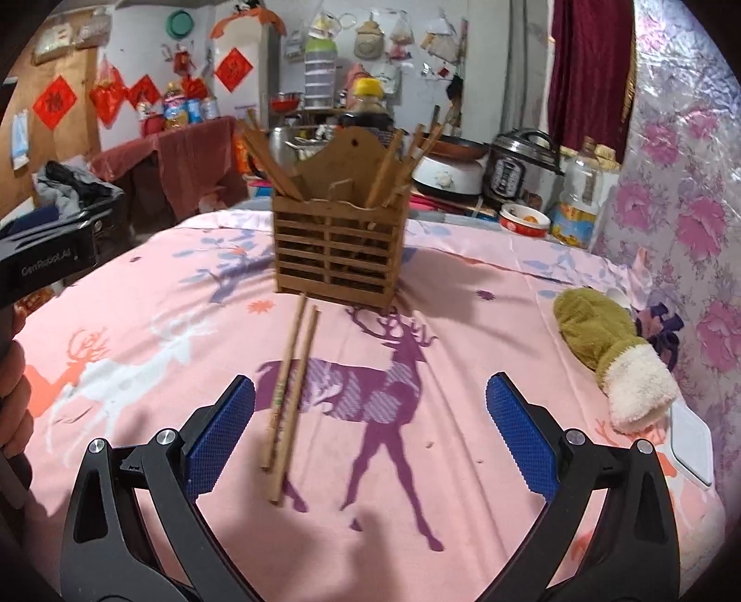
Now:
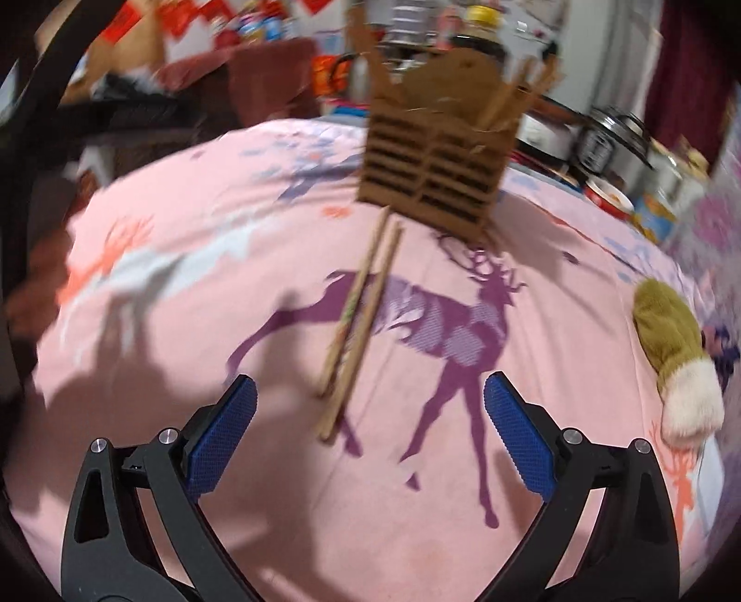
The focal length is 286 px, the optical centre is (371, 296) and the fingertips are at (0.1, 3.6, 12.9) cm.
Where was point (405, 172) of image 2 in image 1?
[313, 260]
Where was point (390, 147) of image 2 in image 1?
[295, 239]
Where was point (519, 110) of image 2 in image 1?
[401, 179]
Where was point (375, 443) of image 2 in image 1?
[317, 499]
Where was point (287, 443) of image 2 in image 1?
[246, 509]
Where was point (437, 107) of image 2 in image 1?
[330, 194]
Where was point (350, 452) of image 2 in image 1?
[298, 509]
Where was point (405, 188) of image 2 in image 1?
[316, 273]
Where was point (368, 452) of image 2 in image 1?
[312, 507]
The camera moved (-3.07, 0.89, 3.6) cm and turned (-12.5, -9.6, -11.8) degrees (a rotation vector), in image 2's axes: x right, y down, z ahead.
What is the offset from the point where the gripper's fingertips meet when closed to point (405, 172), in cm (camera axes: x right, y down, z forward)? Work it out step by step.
In image 1: (313, 260)
Lens distortion: too large to triangulate
Estimated depth ≈ 26.2 cm
Right of the camera ≈ 3.4 cm
Down from the camera ≈ -12.2 cm
Offset = (right, down, depth) - fingertips = (3.4, -12.2, 26.2) - (0.1, 3.6, 12.9) = (3.3, -15.8, 13.3) cm
Between the fingers? no
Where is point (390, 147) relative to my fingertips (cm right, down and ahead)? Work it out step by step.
In image 1: (295, 239)
Lens distortion: too large to triangulate
Estimated depth ≈ 25.3 cm
Right of the camera ≈ 1.9 cm
Down from the camera ≈ -14.6 cm
Offset = (right, down, depth) - fingertips = (1.9, -14.6, 25.3) - (0.1, 3.6, 12.9) = (1.8, -18.2, 12.4) cm
Between the fingers? no
